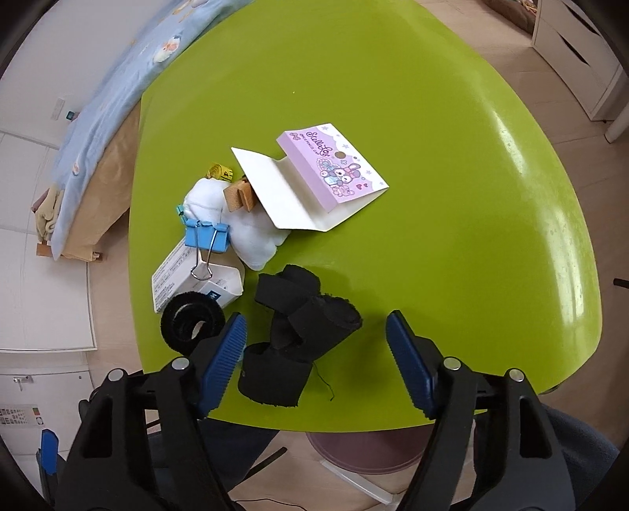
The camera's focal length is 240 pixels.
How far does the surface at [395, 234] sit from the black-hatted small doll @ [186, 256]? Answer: There isn't a black-hatted small doll in this view.
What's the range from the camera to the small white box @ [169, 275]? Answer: Depth: 140 mm.
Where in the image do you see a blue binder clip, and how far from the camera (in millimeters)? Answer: [206, 236], 124 mm
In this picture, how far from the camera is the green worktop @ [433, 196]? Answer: Its depth is about 120 mm.
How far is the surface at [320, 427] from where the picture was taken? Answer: I'd say 129 mm.
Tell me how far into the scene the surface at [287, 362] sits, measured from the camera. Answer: It's roughly 112 mm from the lens.
